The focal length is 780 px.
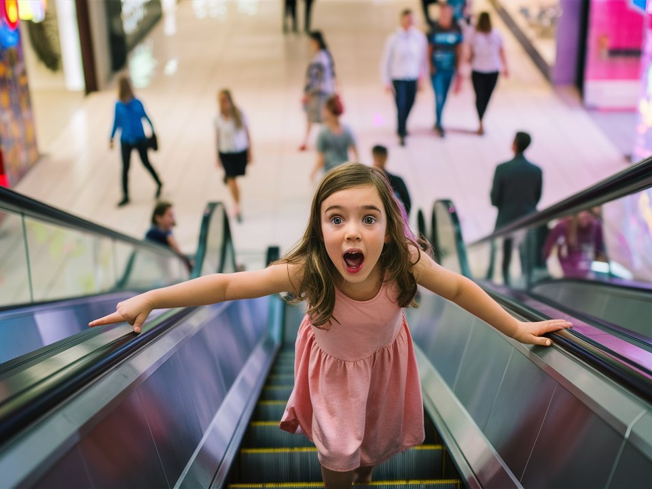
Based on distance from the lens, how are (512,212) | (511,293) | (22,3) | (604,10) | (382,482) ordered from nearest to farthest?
(382,482)
(511,293)
(512,212)
(22,3)
(604,10)

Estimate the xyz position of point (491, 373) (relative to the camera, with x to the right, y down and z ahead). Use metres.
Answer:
(0.69, 0.54, 3.21)

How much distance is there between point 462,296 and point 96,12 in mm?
13433

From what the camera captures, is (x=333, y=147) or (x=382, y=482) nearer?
(x=382, y=482)

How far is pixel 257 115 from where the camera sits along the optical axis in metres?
13.4

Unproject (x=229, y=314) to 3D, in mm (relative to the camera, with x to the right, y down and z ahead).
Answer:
(-581, 425, 4706)

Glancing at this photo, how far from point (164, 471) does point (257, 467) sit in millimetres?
899

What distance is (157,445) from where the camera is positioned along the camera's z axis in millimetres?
2455

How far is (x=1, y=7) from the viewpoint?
9.45m

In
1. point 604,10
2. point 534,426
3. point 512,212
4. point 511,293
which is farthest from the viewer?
point 604,10

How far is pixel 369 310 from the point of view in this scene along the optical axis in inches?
99.3

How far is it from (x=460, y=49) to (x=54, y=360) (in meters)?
15.0

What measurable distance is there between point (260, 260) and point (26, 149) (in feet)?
14.4

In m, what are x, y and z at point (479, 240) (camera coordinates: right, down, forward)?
(1.21, -0.03, 6.07)

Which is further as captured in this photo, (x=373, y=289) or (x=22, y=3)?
(x=22, y=3)

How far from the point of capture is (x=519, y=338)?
2575 mm

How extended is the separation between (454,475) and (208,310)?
1.47 m

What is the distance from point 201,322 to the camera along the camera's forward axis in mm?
3550

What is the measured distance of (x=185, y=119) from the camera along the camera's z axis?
13.5 metres

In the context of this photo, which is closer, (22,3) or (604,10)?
(22,3)

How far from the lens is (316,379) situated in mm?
2681

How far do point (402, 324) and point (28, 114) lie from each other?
9588 millimetres

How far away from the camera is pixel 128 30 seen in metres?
16.3
